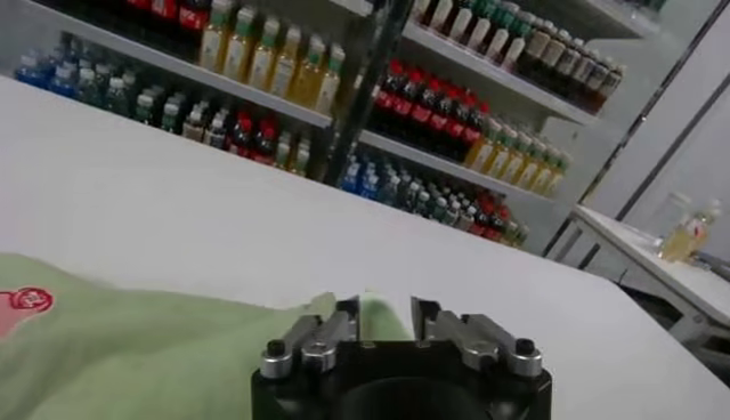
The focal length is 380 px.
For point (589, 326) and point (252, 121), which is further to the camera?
point (252, 121)

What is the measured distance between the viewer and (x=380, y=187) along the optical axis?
55.79 inches

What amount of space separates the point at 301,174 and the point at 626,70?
1.262 m

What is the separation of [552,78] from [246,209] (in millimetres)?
1331

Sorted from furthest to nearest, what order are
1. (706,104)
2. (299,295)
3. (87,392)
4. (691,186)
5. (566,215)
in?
(691,186)
(706,104)
(566,215)
(299,295)
(87,392)

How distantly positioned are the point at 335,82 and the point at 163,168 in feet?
2.851

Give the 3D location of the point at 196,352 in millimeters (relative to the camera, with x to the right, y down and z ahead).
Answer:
(-108, 87, 240)

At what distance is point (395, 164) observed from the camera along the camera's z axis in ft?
5.094

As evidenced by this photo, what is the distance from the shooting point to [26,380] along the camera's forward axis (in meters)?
0.198

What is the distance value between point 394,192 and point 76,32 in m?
1.055

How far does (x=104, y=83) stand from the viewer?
3.641 feet

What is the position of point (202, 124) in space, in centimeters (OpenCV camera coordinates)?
(-51.7, -28.9, 119.1)

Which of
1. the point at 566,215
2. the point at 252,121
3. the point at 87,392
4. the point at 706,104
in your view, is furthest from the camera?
the point at 706,104

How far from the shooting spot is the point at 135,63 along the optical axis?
4.095 feet

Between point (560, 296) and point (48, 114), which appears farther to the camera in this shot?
point (560, 296)

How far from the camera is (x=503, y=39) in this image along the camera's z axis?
1245mm

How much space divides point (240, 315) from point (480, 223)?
136.4cm

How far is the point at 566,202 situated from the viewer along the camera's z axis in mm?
1505

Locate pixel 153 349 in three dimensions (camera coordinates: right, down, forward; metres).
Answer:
(-0.138, 0.087, 0.243)

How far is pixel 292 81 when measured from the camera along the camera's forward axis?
119.7cm

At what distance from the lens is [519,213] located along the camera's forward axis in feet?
5.808

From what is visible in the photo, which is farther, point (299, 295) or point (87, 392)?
point (299, 295)

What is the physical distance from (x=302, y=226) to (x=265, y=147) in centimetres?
86.4
